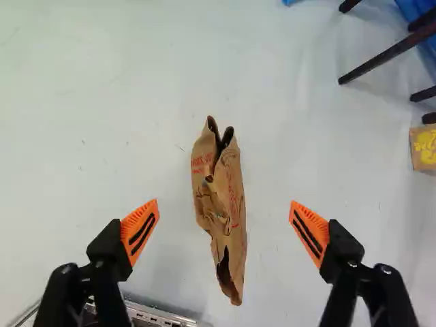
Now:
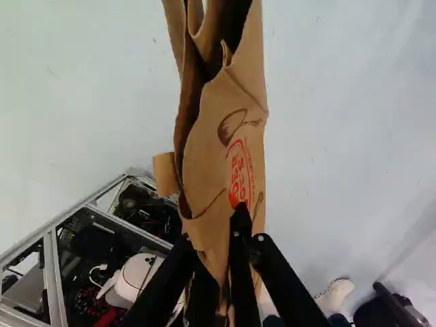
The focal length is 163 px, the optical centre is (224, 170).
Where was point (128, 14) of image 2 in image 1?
[54, 124]
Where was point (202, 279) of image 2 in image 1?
on the gripper
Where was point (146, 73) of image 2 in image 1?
[76, 171]
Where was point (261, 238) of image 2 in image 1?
on the gripper
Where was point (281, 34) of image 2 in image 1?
[200, 115]
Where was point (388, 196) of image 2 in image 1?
[359, 229]
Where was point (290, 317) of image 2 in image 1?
on the gripper
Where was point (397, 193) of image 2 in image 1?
[365, 223]
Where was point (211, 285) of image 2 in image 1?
on the gripper
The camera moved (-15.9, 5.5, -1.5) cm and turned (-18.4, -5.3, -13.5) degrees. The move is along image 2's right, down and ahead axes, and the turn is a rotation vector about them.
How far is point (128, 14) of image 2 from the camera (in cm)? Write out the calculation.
Match in image 1: (54, 124)
Lens distortion: too large to triangulate
Depth by eye ≈ 52.5 cm
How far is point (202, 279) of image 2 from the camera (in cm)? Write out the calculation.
Match in image 1: it moves with the camera, so can't triangulate
Depth by eye ≈ 9.6 cm
